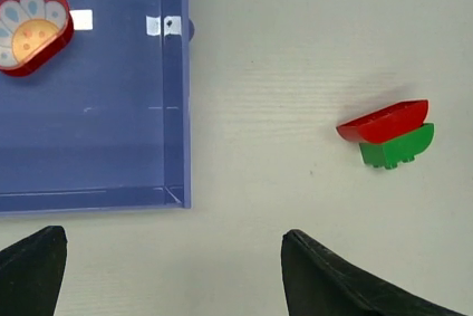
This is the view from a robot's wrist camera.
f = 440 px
In pixel coordinates where y counts downward from the top row, which of the rounded red lego located at <20, 30> or the green lego located at <399, 150> has the larger y value?
A: the rounded red lego B: the green lego
B: the green lego
If a tracker's offset is estimated x minus true x (rightward positive), and it put the estimate on the green lego located at <399, 150> when the truth was the rounded red lego located at <20, 30>, is the offset positive or negative?
A: positive B: negative
A: positive
Which way would a fan aimed from the green lego located at <399, 150> at the rounded red lego located at <20, 30> push the air, left or right as seen by the camera?
A: right B: left
B: left
